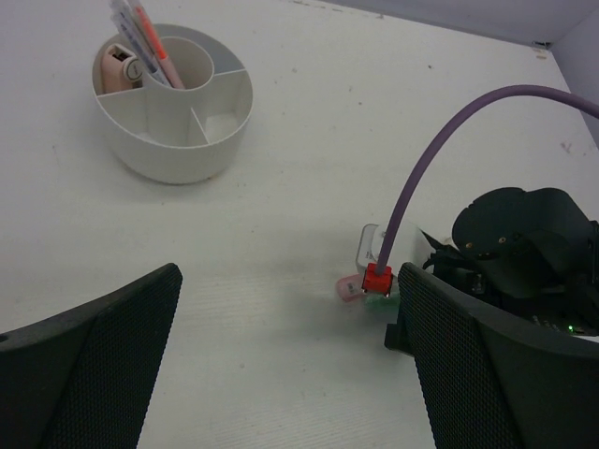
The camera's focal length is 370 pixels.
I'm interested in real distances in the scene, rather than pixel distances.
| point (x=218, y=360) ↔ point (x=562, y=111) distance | 32 inches |
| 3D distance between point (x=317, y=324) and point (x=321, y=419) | 4 inches |
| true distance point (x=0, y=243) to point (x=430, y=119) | 23 inches |
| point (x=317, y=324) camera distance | 16 inches |
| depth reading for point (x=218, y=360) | 14 inches |
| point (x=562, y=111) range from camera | 29 inches |
